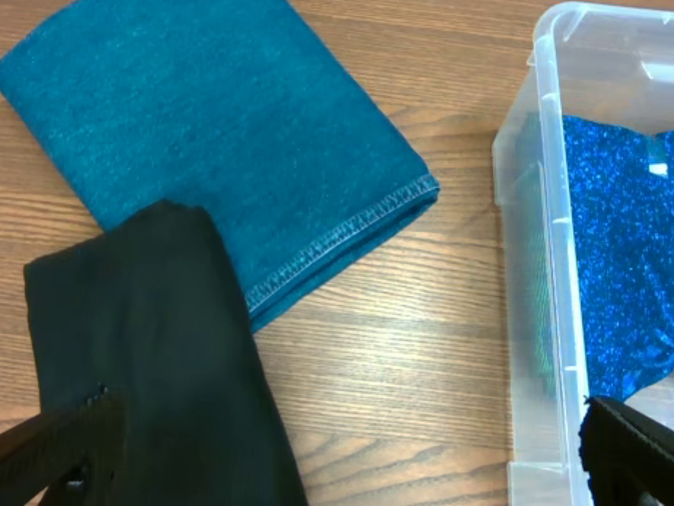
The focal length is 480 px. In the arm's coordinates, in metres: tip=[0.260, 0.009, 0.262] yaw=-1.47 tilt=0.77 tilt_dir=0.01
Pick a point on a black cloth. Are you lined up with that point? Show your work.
Black cloth: pixel (134, 296)
Going straight down, the gripper lands at: (318, 399)
Gap right in the image ≈ -0.116 m
Gap up in the image ≈ 0.060 m
Image right, in the arm's axes = (cos(yaw), sin(yaw)) = (cos(-1.47), sin(-1.47)) = (0.101, -0.995)
Image up, in the arm's axes = (-sin(yaw), cos(yaw)) = (0.995, 0.101)
Move = gap right × image right + gap up × image up = -0.116 × (0.101, -0.995) + 0.060 × (0.995, 0.101) = (0.048, 0.121) m
New position = tip + move = (0.260, 0.009) + (0.048, 0.121) = (0.308, 0.130) m
Length of the move = √(0.048² + 0.121²) = 0.130 m
Lined up (within 0.02 m)? 0.130 ≥ 0.02, so no
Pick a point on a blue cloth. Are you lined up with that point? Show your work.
Blue cloth: pixel (183, 95)
Going straight down, the gripper lands at: (318, 399)
Gap right in the image ≈ -0.110 m
Gap up in the image ≈ 0.219 m
Image right, in the arm's axes = (cos(yaw), sin(yaw)) = (cos(-1.47), sin(-1.47)) = (0.101, -0.995)
Image up, in the arm's axes = (-sin(yaw), cos(yaw)) = (0.995, 0.101)
Move = gap right × image right + gap up × image up = -0.110 × (0.101, -0.995) + 0.219 × (0.995, 0.101) = (0.207, 0.132) m
New position = tip + move = (0.260, 0.009) + (0.207, 0.132) = (0.467, 0.141) m
Length of the move = √(0.207² + 0.132²) = 0.246 m
Lined up (within 0.02 m)? 0.246 ≥ 0.02, so no
